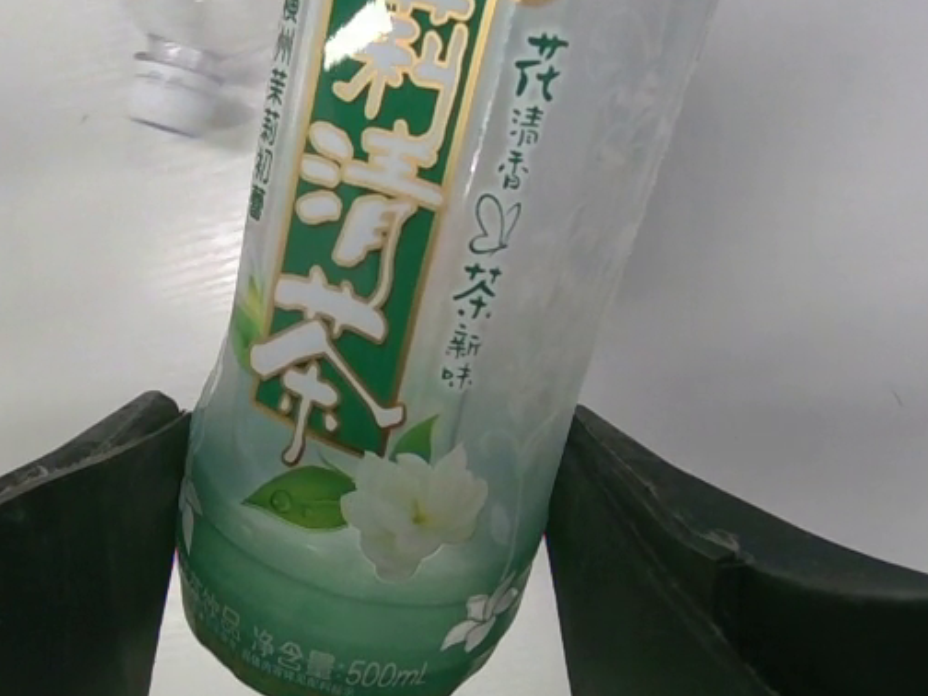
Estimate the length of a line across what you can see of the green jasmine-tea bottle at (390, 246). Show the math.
True size ≈ 4.9 cm
Edge pixels: (249, 199), (600, 316)
Size in the image = √((600 − 249)² + (316 − 199)²) = 370 px
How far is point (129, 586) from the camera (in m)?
0.112
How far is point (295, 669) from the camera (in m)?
0.105
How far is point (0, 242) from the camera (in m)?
0.338
